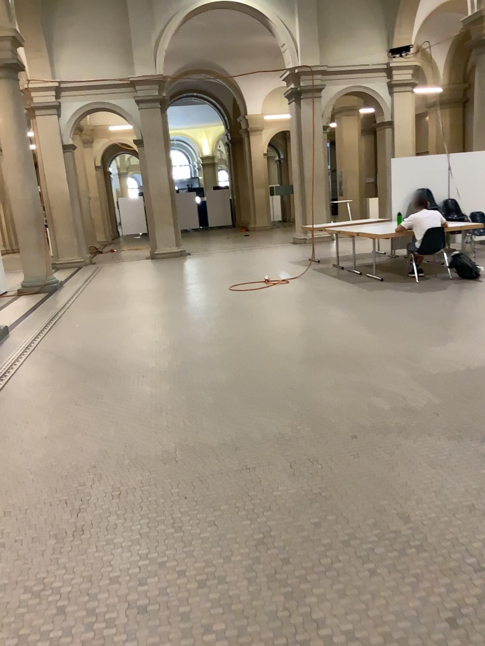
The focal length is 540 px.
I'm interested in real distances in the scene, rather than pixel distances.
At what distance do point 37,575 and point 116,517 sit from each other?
0.45 m

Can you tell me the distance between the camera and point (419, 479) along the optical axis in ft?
8.95

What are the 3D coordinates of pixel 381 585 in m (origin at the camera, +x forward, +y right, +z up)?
(2.04, 0.53, -1.03)

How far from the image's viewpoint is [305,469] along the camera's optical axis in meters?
2.93

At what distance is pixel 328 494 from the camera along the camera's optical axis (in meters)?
2.67

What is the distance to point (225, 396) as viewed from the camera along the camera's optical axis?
4.08 m

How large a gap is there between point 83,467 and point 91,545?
2.63 ft

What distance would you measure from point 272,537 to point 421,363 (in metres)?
2.48

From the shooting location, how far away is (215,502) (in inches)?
106

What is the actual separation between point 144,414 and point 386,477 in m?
1.83

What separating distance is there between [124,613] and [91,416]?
2064 millimetres

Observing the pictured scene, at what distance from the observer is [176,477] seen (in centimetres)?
297

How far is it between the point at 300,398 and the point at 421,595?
2.00 meters

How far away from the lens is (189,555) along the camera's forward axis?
231cm

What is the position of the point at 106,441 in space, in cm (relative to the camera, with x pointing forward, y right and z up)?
(349, -88, -82)

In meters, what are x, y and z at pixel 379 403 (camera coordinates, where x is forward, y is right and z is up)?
(3.71, 0.95, -0.61)

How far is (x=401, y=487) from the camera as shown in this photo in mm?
2678

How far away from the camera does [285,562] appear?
7.27 ft
